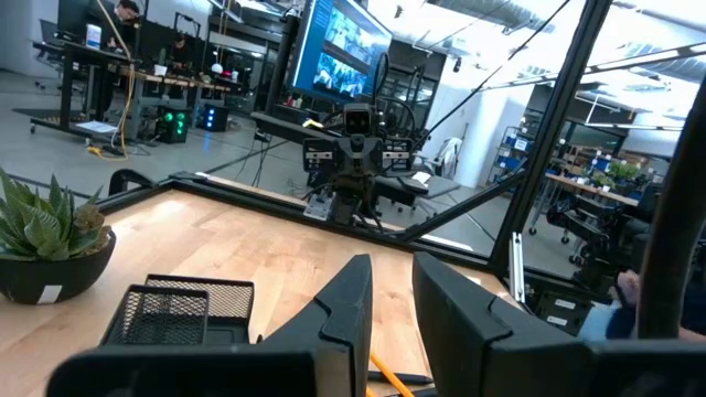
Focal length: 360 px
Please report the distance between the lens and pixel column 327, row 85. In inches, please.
Roughly 58 in.
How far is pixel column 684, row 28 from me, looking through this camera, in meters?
I'd say 3.48 m.
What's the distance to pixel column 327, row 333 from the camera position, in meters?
Looks like 0.06 m.
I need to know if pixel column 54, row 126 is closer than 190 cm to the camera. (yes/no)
no
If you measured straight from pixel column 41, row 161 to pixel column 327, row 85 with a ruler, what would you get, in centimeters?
About 290 cm, straight-line.
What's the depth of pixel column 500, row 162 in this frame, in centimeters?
The depth is 508 cm.
